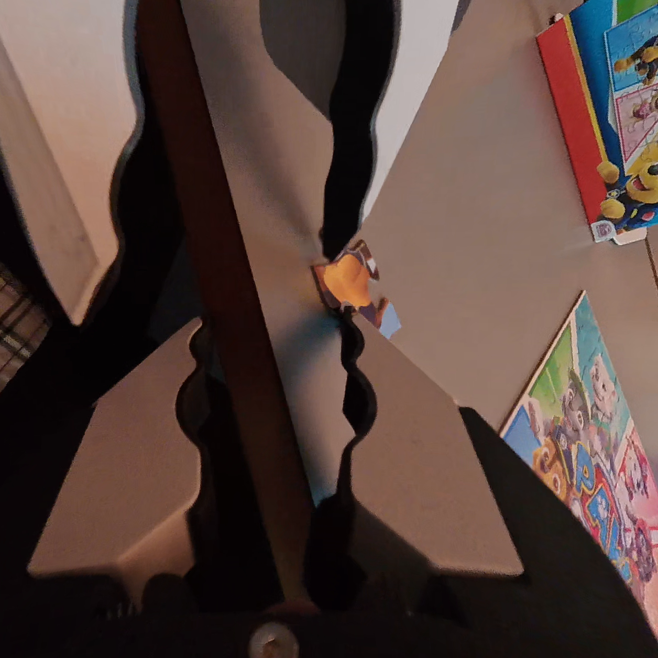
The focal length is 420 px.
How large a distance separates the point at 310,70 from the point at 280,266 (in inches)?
2.21

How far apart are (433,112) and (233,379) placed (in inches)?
7.35

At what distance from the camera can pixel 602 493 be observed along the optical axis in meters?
0.300

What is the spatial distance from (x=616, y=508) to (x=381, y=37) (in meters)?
0.341

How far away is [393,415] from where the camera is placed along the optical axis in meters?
0.091

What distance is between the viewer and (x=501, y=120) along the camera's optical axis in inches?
12.10

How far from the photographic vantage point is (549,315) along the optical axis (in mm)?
300

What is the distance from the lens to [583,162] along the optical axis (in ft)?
1.295

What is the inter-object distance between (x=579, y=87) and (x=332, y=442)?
39.1 centimetres

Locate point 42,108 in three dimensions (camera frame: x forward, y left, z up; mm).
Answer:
(61, 43, 33)

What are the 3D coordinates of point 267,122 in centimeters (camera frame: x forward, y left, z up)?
(15.0, 2.2, 7.1)

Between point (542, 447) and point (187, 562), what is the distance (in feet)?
0.769

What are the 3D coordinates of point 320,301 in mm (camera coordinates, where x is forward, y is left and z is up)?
(150, 4, 9)

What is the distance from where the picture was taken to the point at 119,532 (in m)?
0.060

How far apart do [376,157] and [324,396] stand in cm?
7.3

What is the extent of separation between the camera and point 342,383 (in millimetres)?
150

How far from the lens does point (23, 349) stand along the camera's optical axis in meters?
0.180

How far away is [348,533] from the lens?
0.241 ft
